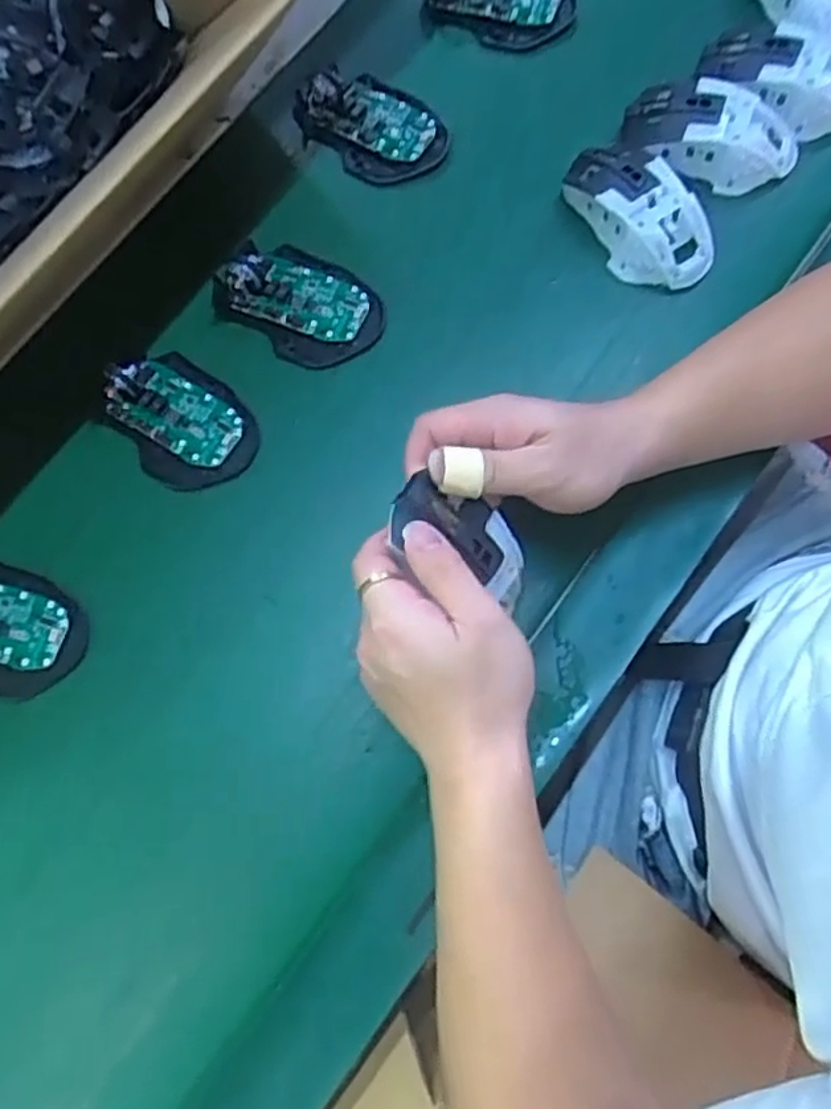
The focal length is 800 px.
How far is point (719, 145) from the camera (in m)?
0.531
